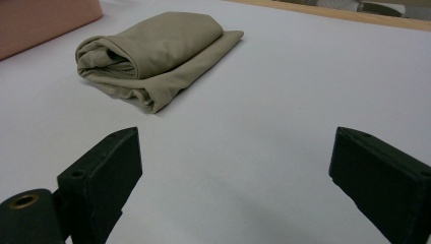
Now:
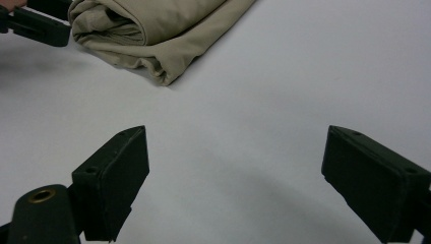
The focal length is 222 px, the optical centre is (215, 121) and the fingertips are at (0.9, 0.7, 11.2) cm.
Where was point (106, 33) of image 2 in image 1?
[106, 68]
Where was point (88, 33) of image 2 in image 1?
[91, 68]
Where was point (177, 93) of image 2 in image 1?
[163, 119]
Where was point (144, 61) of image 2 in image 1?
[136, 92]
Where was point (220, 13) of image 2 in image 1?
[203, 55]
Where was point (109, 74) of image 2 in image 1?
[105, 103]
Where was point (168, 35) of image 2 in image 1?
[158, 71]
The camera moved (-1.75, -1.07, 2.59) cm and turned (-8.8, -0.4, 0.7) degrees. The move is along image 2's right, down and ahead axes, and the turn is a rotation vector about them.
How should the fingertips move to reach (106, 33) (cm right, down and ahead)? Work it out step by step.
Match in image 1: (106, 68)
Lens distortion: small
Corrected for the turn = (106, 68) rotated by (8.8, 0.4, -0.7) degrees = (102, 32)
Parallax in x = 102 - 106 = -4 px, too small to triangulate
Depth ≈ 21.3 cm
Right of the camera ≈ -10.6 cm
Down from the camera ≈ -8.6 cm
From the fingertips = (right, down, depth) - fingertips = (-10.6, -8.6, 21.3) - (0.9, 0.7, 11.2) = (-11.5, -9.3, 10.1) cm
Would closing now pinch that exact spot? no
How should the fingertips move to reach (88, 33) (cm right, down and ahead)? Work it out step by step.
Match in image 1: (91, 68)
Lens distortion: small
Corrected for the turn = (91, 68) rotated by (8.8, 0.4, -0.7) degrees = (86, 32)
Parallax in x = 86 - 88 = -2 px, too small to triangulate
Depth ≈ 22.1 cm
Right of the camera ≈ -12.7 cm
Down from the camera ≈ -8.9 cm
From the fingertips = (right, down, depth) - fingertips = (-12.7, -8.9, 22.1) - (0.9, 0.7, 11.2) = (-13.6, -9.6, 10.9) cm
Would closing now pinch that exact spot? no
